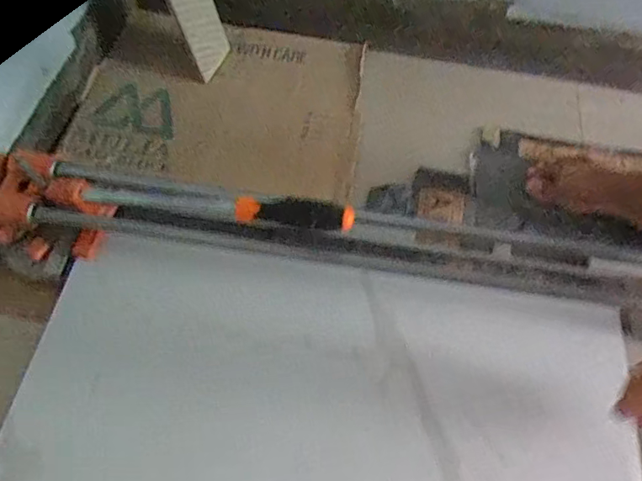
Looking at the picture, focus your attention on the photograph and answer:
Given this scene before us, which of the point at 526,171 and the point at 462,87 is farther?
the point at 462,87

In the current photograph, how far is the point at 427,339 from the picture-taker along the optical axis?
0.52m

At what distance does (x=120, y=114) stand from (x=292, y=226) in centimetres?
39.4

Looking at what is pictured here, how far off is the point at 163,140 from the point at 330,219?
1.267ft

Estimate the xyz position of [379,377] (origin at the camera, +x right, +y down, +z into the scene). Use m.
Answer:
(0.060, 0.140, 0.521)

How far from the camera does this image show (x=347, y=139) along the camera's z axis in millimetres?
746

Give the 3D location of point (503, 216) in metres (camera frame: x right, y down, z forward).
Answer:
(0.229, -0.030, 0.636)

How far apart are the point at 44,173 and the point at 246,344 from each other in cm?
27.9

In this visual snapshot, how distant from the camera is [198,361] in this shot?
20.72 inches

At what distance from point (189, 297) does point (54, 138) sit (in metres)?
0.32

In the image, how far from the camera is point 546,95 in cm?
78.4

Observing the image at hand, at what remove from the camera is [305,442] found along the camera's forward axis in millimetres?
504

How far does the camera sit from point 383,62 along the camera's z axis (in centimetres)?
78.2

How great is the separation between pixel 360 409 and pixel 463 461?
0.11m

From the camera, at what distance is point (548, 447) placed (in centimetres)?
47.9

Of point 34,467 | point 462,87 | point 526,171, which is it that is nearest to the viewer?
point 34,467

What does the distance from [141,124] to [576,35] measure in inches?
25.54

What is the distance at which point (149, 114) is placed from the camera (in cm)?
75.0

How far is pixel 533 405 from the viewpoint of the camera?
498 mm

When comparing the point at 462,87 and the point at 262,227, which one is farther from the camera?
the point at 462,87

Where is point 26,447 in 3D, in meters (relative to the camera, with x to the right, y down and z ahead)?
(-0.268, 0.189, 0.474)

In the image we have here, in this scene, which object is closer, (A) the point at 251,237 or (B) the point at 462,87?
(A) the point at 251,237

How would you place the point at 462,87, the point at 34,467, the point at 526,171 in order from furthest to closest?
the point at 462,87 → the point at 526,171 → the point at 34,467
